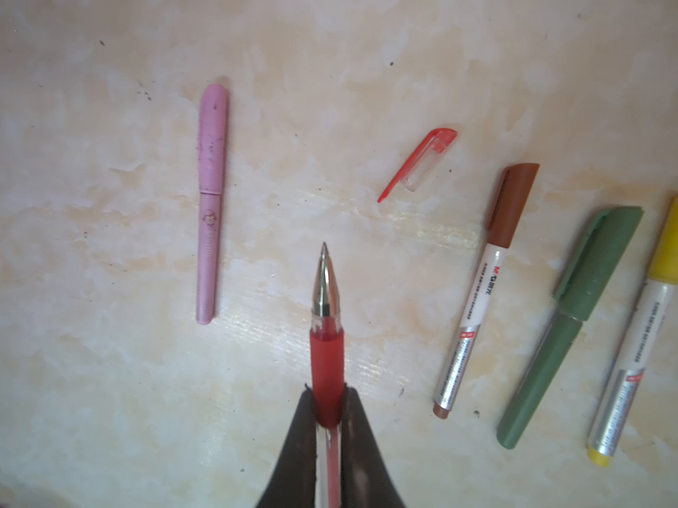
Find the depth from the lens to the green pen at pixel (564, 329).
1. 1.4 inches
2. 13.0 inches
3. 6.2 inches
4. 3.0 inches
3
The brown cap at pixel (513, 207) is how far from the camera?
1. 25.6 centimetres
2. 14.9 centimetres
2
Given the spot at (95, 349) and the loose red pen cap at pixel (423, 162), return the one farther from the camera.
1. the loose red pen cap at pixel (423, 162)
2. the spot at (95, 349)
2
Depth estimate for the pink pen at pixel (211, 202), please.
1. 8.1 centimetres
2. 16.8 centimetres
2
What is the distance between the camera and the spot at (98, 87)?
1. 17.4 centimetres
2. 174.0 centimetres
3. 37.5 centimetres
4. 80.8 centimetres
1
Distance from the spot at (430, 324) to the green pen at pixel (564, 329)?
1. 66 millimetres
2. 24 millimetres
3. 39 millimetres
1
